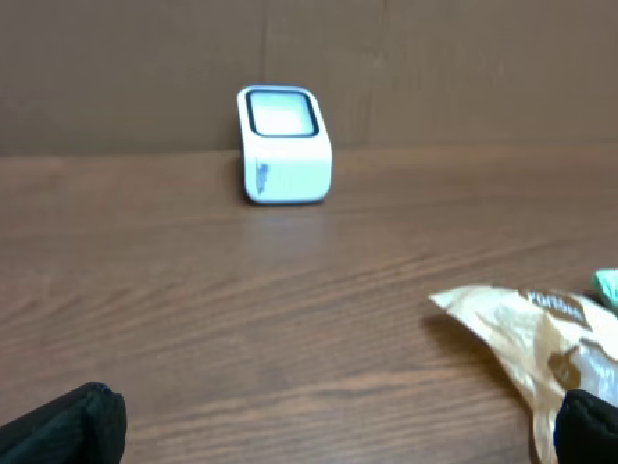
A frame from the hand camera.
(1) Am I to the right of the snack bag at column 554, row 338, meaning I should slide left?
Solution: No
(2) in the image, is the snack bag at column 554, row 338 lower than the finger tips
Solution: No
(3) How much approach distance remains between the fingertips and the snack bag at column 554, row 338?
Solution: 0.149 m
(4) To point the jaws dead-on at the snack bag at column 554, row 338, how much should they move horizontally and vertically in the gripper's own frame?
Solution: Right by 0.132 m, down by 0.093 m
